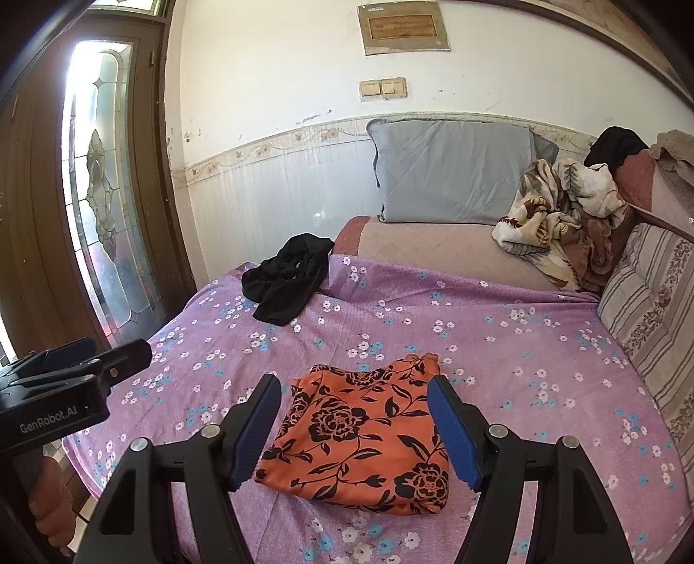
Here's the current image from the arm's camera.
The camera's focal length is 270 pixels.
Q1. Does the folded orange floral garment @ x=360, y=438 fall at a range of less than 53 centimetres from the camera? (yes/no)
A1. Yes.

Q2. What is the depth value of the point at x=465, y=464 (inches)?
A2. Roughly 2.8 inches.

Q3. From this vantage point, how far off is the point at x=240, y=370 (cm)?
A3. Its depth is about 52.3 centimetres.

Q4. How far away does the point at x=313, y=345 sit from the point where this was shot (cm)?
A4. 59.9 centimetres.

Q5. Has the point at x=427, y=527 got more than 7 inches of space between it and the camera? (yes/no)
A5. Yes.

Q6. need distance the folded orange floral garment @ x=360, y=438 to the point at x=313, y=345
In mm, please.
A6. Roughly 318 millimetres in a straight line.

